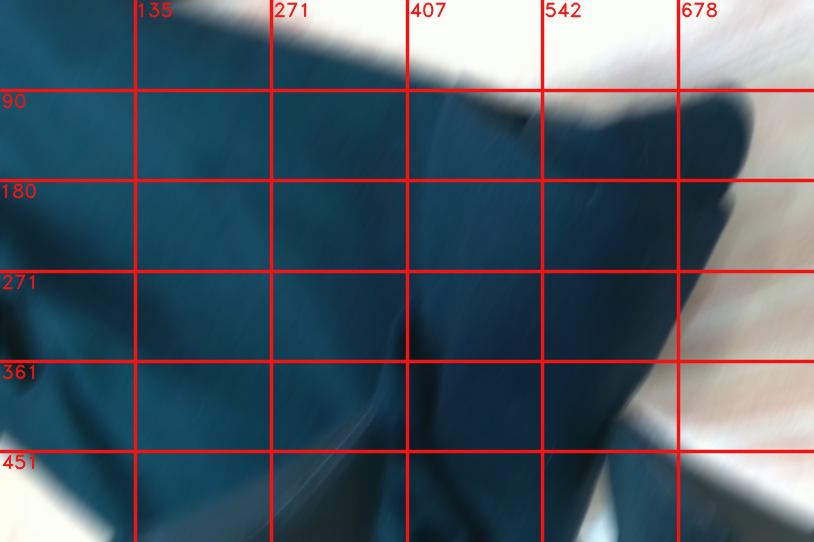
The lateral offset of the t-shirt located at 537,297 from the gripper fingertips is 9mm to the right.
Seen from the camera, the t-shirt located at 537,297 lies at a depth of 129mm.
